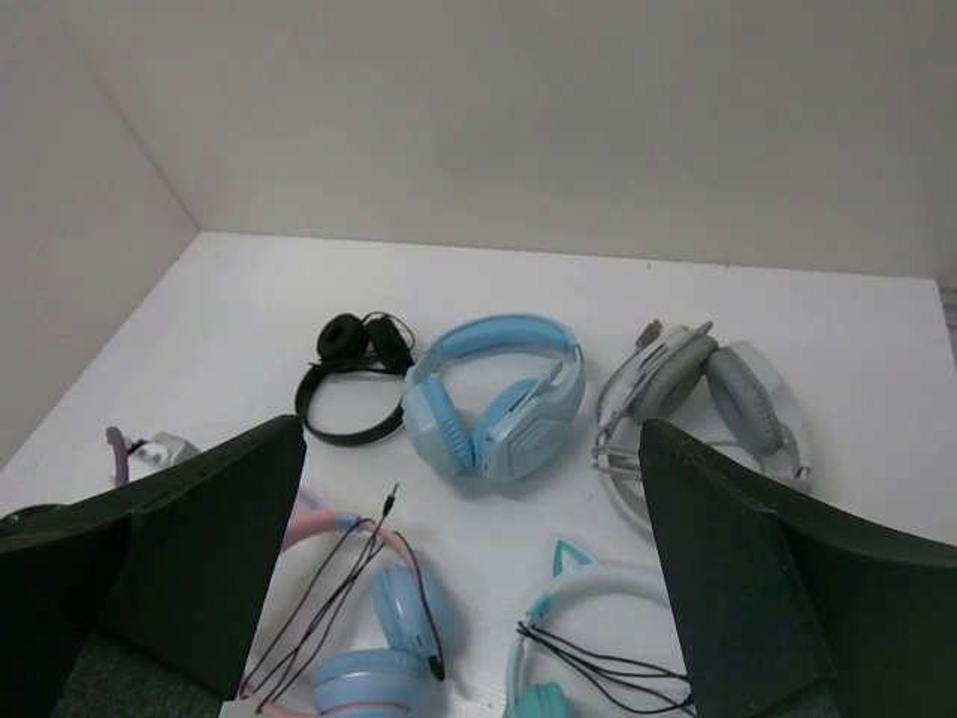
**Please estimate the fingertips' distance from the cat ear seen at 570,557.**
My estimate: 0.427 metres.

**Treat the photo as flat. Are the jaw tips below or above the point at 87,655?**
In the photo, the jaw tips are above the point at 87,655.

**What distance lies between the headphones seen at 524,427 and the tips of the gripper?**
Approximately 0.415 metres.

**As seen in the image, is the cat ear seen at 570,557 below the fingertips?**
Yes.

